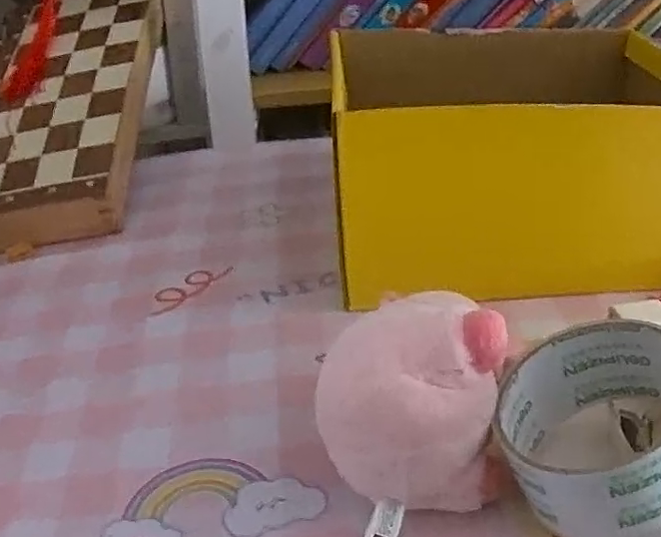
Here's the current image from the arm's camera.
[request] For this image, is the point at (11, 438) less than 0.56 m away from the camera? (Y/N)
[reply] Y
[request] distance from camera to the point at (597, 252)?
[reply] 0.400 m
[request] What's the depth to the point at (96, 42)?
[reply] 0.609 m
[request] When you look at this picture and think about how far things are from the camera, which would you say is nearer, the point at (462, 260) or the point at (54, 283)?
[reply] the point at (462, 260)
